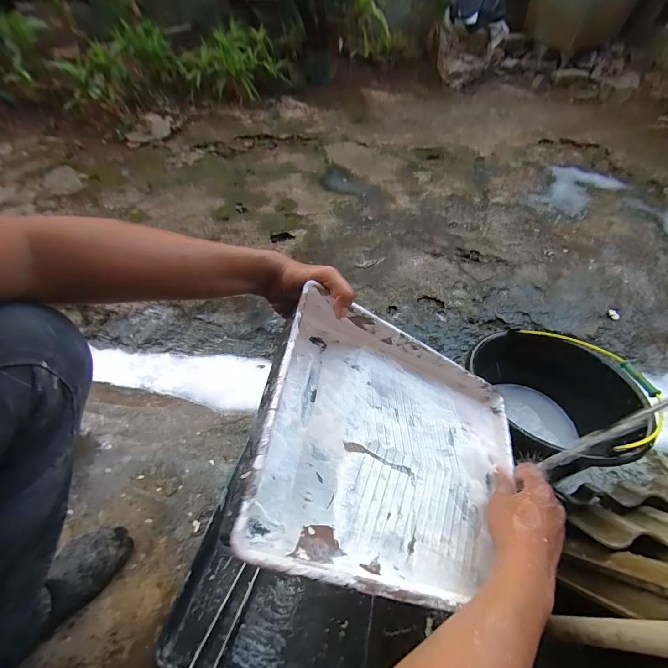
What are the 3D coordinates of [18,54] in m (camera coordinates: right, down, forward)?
(-1.726, -1.529, 1.869)

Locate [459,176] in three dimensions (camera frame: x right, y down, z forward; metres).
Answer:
(0.551, -0.691, 1.504)

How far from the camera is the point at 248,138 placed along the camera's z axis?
1.838 m

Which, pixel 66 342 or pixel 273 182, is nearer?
pixel 66 342

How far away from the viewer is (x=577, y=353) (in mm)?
687

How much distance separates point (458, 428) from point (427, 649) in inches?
10.31

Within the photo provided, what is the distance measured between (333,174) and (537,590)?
5.155ft

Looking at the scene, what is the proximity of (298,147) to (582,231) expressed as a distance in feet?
4.379

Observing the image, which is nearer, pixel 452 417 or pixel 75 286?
pixel 75 286

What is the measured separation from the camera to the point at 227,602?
479 mm

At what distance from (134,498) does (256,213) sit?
989 mm

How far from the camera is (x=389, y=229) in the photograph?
1.192 metres

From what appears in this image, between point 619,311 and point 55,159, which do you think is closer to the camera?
point 619,311

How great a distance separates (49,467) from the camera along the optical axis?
0.350 meters

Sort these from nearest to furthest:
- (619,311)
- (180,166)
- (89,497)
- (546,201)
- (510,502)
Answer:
(510,502) < (89,497) < (619,311) < (546,201) < (180,166)

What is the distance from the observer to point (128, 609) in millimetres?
513

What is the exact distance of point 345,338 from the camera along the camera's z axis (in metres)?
0.462

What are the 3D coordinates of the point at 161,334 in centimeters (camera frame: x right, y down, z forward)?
(-47.0, 0.2, 93.4)

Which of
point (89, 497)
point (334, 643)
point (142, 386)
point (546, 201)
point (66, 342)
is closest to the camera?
point (66, 342)

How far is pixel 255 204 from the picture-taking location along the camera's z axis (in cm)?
133.4

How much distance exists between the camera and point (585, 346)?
684 mm

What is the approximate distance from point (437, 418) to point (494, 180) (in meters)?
1.403

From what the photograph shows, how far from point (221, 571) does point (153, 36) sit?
2544 mm
